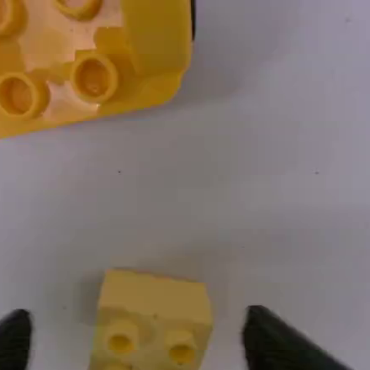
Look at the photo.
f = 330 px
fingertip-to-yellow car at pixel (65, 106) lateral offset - Left: 16mm.
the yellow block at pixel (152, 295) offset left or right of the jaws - Right: 3mm.
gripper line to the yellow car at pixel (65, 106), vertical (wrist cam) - Up: 62mm.
